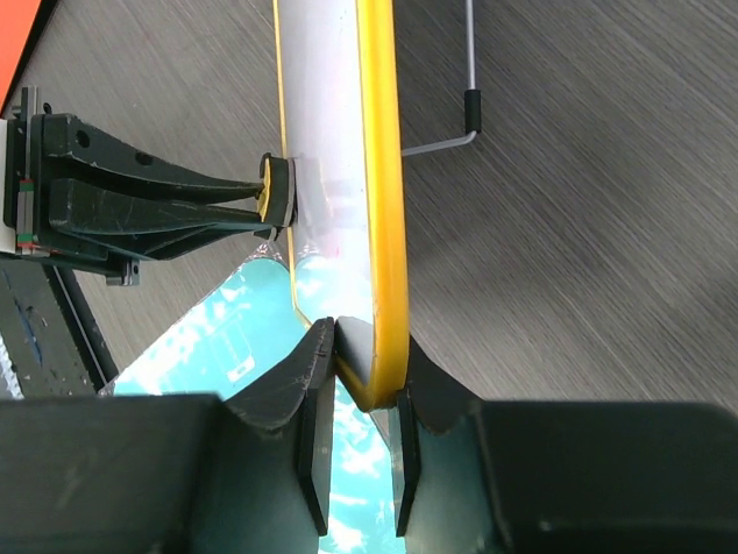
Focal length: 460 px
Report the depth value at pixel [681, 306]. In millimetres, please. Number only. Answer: 257
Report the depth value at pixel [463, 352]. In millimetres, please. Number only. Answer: 309
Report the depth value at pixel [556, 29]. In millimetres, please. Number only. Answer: 289
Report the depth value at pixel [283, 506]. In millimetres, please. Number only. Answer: 70
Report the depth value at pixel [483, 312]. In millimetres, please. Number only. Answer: 304
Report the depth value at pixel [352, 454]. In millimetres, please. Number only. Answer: 341
